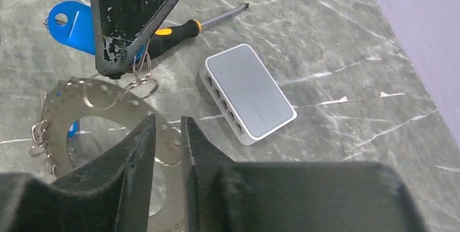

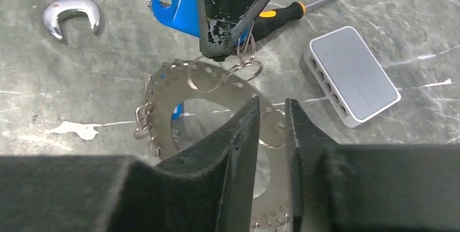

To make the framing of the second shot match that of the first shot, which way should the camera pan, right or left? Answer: right
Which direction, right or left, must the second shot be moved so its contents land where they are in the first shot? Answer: left
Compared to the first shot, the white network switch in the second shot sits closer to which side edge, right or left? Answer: right
